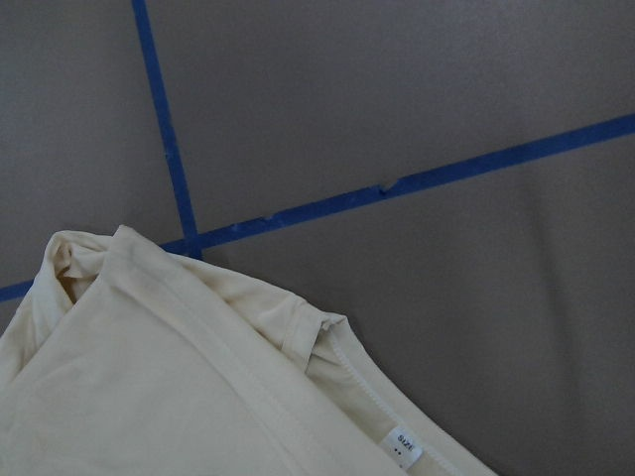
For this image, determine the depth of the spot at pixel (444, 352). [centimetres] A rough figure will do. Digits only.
25
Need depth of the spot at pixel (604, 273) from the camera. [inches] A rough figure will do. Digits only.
9
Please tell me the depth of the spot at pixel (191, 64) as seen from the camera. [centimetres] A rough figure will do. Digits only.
30
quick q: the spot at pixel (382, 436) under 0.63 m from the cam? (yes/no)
yes
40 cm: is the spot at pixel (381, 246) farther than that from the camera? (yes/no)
no
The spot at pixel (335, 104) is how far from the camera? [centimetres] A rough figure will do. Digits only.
27
